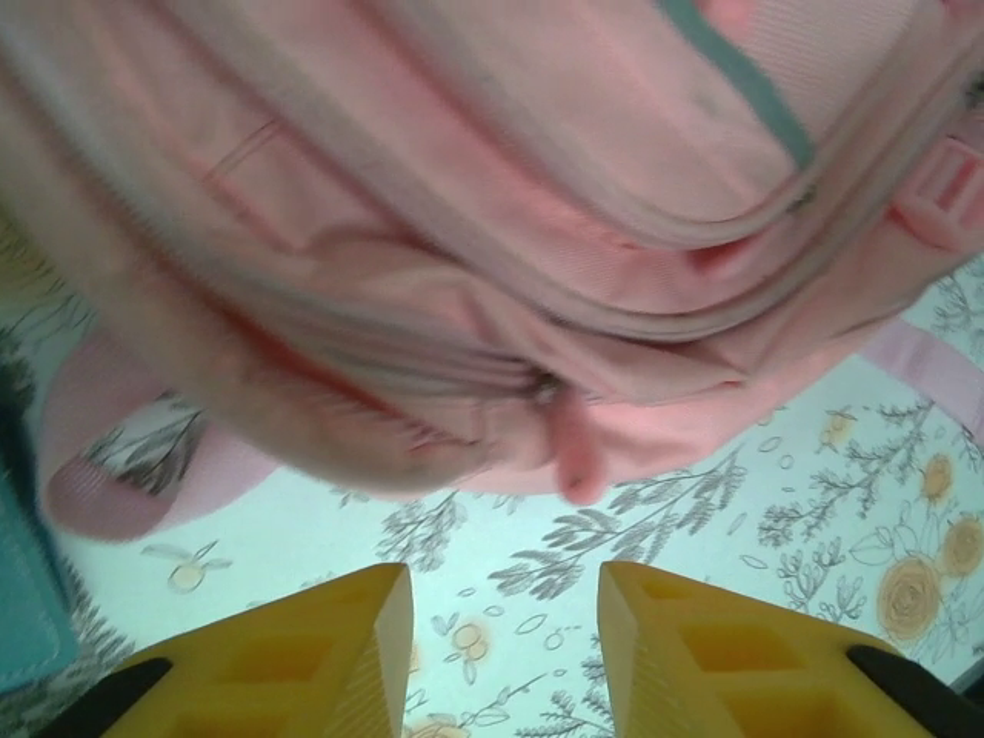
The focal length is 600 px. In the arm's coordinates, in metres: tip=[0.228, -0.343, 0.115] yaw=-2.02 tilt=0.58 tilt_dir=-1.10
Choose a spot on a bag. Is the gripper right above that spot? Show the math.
Bag: pixel (508, 245)
Going straight down, the gripper lands at: (390, 483)
Gap right in the image ≈ 0.020 m
Gap up in the image ≈ 0.065 m
Image right, in the arm's axes = (cos(yaw), sin(yaw)) = (cos(-2.02), sin(-2.02)) = (-0.434, -0.901)
Image up, in the arm's axes = (-sin(yaw), cos(yaw)) = (0.901, -0.434)
Move = gap right × image right + gap up × image up = 0.020 × (-0.434, -0.901) + 0.065 × (0.901, -0.434) = (0.050, -0.046) m
Goal = tip + move = (0.228, -0.343) + (0.050, -0.046) = (0.278, -0.389) m
Length of the move = √(0.050² + (-0.046)²) = 0.068 m
Lined up (within 0.02 m)? 0.068 ≥ 0.02, so no
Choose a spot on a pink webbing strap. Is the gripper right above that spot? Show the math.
Pink webbing strap: pixel (903, 349)
Going straight down, the gripper lands at: (390, 483)
Gap right in the image ≈ 0.224 m
Gap up in the image ≈ 0.040 m
Image right, in the arm's axes = (cos(yaw), sin(yaw)) = (cos(-2.02), sin(-2.02)) = (-0.434, -0.901)
Image up, in the arm's axes = (-sin(yaw), cos(yaw)) = (0.901, -0.434)
Move = gap right × image right + gap up × image up = 0.224 × (-0.434, -0.901) + 0.040 × (0.901, -0.434) = (-0.061, -0.219) m
Goal = tip + move = (0.228, -0.343) + (-0.061, -0.219) = (0.167, -0.562) m
Length of the move = √((-0.061)² + (-0.219)²) = 0.227 m
Lined up (within 0.02 m)? 0.227 ≥ 0.02, so no
